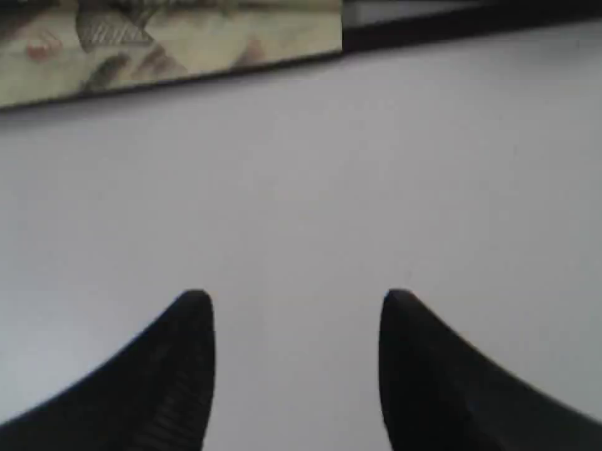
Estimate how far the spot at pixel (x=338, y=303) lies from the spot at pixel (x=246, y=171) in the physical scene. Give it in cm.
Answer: 6.7 centimeters
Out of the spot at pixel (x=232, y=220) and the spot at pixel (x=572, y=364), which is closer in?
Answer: the spot at pixel (x=572, y=364)
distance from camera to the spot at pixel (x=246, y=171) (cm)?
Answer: 23.8 centimeters
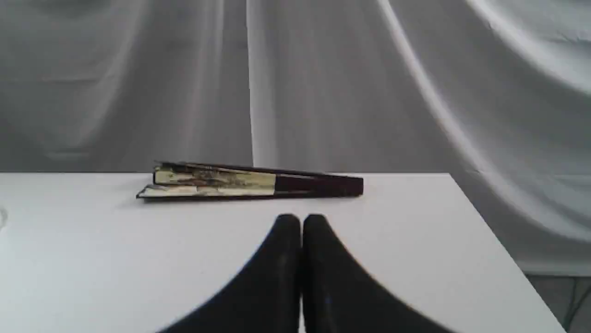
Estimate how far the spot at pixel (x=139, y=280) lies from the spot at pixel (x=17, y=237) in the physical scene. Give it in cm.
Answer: 20.8 centimeters
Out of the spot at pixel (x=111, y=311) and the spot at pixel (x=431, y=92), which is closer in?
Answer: the spot at pixel (x=111, y=311)
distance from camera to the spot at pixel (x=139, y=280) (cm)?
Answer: 44.2 centimeters
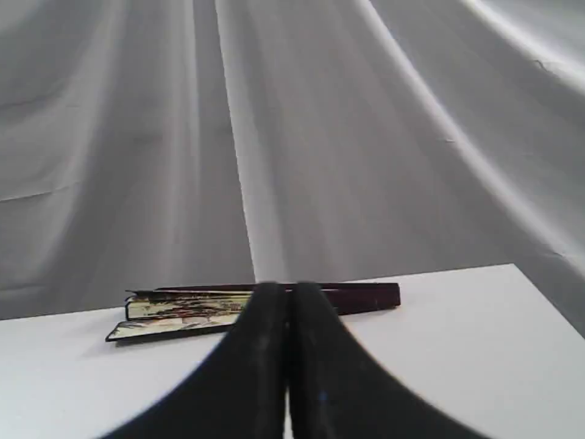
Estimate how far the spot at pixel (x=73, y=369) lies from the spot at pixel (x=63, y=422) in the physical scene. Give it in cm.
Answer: 9.2 centimeters
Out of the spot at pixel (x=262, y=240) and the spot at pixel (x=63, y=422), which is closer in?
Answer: the spot at pixel (x=63, y=422)
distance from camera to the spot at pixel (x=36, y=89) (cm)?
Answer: 91.0 centimeters
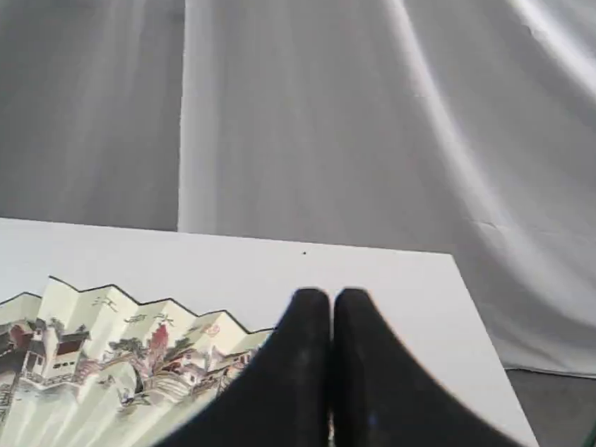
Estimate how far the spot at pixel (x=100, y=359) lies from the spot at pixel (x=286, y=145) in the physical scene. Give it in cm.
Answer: 95.9 centimeters
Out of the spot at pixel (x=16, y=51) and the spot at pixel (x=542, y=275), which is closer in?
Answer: the spot at pixel (x=16, y=51)
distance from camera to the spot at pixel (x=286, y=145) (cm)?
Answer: 144.9 centimeters
